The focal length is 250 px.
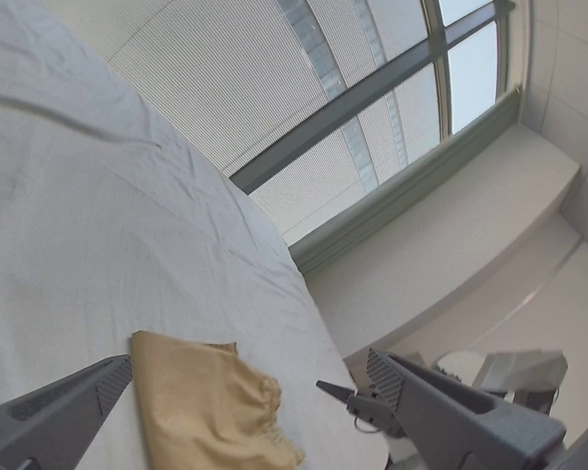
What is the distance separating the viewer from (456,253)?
1.895 metres

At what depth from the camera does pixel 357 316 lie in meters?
1.972

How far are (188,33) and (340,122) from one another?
918 millimetres

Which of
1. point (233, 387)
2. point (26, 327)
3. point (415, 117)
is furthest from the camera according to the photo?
point (415, 117)

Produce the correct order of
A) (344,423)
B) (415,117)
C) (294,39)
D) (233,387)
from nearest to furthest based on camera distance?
1. (233,387)
2. (344,423)
3. (294,39)
4. (415,117)

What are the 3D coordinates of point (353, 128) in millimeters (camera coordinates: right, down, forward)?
(382, -655, 1519)

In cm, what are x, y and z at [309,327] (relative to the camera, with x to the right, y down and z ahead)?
(6.9, 36.2, 97.8)

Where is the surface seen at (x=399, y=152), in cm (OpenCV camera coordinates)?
(81.0, -61.2, 184.7)

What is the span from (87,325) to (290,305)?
2.491 ft

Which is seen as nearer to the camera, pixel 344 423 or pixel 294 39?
pixel 344 423

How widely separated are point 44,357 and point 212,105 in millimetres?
1253

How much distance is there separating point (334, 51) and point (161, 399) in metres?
1.578

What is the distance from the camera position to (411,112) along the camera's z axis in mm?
1655

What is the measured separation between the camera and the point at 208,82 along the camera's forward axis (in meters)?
1.040

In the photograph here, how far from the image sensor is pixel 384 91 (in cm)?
135.6

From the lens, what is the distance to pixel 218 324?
0.445m

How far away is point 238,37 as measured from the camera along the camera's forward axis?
963 millimetres

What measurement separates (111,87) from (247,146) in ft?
2.821

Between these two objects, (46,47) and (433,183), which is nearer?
(46,47)

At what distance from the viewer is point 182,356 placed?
287mm

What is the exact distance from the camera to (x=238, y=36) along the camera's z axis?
37.73 inches

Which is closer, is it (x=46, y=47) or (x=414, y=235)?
(x=46, y=47)

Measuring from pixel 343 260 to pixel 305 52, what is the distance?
5.178 feet
